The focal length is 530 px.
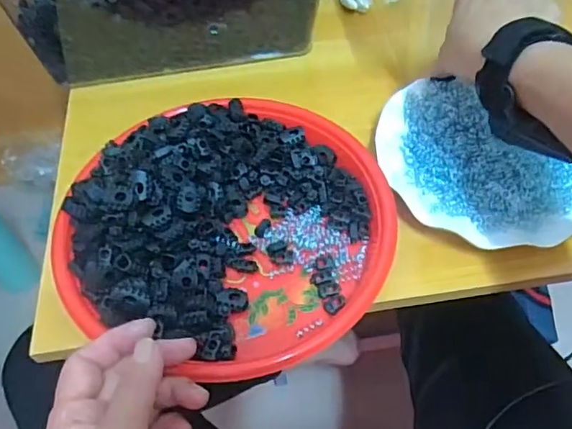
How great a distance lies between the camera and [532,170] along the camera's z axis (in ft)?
1.314

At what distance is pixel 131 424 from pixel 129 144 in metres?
0.234

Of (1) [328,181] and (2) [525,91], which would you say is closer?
(2) [525,91]

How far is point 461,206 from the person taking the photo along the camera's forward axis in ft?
1.302

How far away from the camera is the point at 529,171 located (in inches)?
15.75

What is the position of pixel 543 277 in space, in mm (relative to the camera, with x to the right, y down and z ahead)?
(191, 47, 381)

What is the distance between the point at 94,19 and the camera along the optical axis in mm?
470

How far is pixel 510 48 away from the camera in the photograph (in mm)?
311

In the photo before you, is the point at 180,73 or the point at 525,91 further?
the point at 180,73

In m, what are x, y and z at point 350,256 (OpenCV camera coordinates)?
(0.048, 0.031, 0.389)

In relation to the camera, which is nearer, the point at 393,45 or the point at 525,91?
the point at 525,91

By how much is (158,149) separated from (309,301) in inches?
6.48

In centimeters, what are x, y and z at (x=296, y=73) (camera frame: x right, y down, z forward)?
(1.1, -14.6, 54.6)

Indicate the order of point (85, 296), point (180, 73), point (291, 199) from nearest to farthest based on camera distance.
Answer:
1. point (85, 296)
2. point (291, 199)
3. point (180, 73)

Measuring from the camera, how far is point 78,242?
380 millimetres

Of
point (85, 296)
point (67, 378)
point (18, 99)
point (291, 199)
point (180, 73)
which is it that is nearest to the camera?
point (67, 378)

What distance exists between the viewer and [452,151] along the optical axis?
1.362 ft

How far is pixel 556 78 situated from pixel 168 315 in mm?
275

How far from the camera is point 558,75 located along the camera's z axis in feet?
0.927

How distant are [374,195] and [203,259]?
13.7 cm

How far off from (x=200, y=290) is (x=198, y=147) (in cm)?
12.1

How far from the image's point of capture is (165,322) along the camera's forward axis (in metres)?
0.347

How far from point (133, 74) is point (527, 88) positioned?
36.2cm
